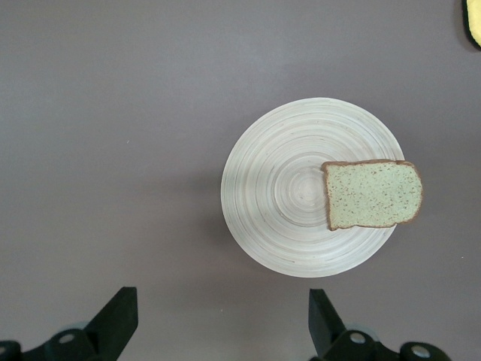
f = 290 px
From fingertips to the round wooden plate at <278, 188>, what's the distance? 34.2 cm
